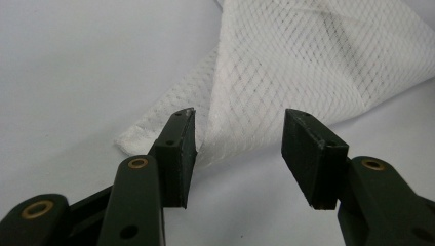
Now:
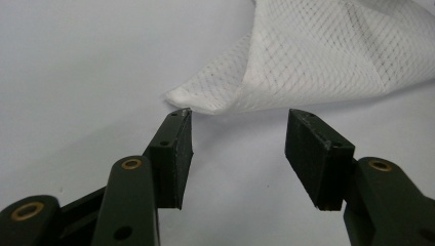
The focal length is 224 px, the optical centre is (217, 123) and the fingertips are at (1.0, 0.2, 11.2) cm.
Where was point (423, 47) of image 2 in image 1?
[403, 57]
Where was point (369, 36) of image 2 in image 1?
[348, 49]
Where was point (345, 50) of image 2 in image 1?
[322, 68]
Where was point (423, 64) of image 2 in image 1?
[403, 75]
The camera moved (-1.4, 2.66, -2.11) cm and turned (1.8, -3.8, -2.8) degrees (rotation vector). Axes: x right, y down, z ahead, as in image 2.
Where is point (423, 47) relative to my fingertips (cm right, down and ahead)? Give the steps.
Same point in image 1: (403, 57)
Lens distortion: small
Corrected for the turn = (403, 57) rotated by (-1.8, 3.8, 2.8) degrees = (431, 71)
Shift in y = 71 − 47 = 24 px
Pixels from centre = 71 − 123 = -52 px
Depth = (focal length × move down − pixels from centre × move ahead) / shift = (224 × 2.66 − (-52) × (-2.11)) / 24 = (595.84 − 109.72) / 24 = 486.12 / 24 = 20.3 cm
Right of the camera ≈ 18.9 cm
Down from the camera ≈ -6.9 cm
Offset = (right, down, depth) − fingertips = (18.9, -6.9, 20.3) − (1.0, 0.2, 11.2) = (17.9, -7.1, 9.1) cm
Between the fingers? no
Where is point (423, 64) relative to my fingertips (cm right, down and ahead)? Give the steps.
Same point in image 1: (403, 75)
Lens distortion: small
Corrected for the turn = (403, 75) rotated by (-1.8, 3.8, 2.8) degrees = (431, 90)
Shift in y = 90 − 64 = 26 px
Pixels from centre = 90 − 123 = -33 px
Depth = (focal length × move down − pixels from centre × move ahead) / shift = (224 × 2.66 − (-33) × (-2.11)) / 26 = (595.84 − 69.63) / 26 = 526.21 / 26 = 20.2 cm
Right of the camera ≈ 18.8 cm
Down from the camera ≈ -5.4 cm
Offset = (right, down, depth) − fingertips = (18.8, -5.4, 20.2) − (1.0, 0.2, 11.2) = (17.8, -5.6, 9.0) cm
Between the fingers? no
